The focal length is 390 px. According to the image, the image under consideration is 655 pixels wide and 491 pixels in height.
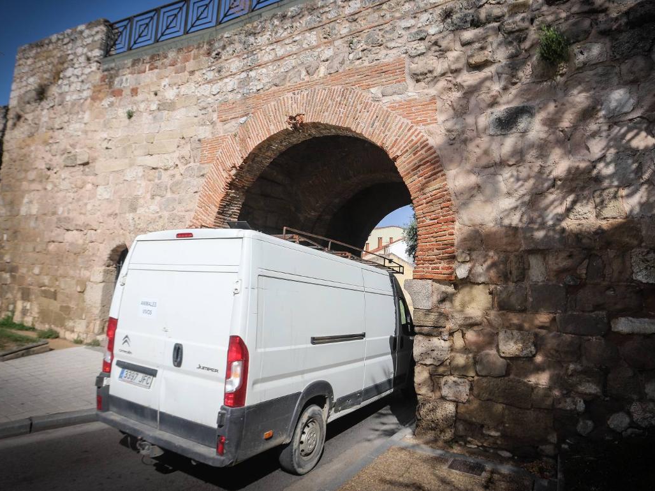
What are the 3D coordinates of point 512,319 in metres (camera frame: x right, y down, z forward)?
(2.16, 0.86, 4.48)

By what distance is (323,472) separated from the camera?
380 cm

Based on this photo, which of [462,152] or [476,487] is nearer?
[476,487]

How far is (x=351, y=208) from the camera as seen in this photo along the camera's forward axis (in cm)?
1060

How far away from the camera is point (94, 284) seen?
8.83m

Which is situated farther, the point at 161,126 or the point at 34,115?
the point at 34,115

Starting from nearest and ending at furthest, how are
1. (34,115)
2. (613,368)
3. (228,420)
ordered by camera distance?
(228,420)
(613,368)
(34,115)

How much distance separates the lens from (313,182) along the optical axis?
9.24 m

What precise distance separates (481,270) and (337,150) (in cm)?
506

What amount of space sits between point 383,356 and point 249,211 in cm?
424

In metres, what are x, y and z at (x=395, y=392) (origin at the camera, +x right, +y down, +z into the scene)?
(1.26, 2.71, 7.21)

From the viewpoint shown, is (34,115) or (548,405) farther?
(34,115)

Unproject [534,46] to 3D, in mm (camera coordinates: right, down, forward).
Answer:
(2571, -2476, 4748)

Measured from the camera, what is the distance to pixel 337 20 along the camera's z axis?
6.47 metres

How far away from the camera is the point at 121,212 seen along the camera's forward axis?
28.5 ft

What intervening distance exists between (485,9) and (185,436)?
5.96 metres

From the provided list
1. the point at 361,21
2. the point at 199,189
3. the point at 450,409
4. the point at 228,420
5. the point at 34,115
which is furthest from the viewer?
the point at 34,115

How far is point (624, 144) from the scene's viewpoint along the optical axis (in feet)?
13.6

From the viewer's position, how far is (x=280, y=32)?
23.3 feet

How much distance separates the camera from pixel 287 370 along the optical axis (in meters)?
3.57

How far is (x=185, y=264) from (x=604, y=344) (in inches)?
170

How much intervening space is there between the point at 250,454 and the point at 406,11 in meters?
6.04

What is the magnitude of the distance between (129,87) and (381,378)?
827 centimetres
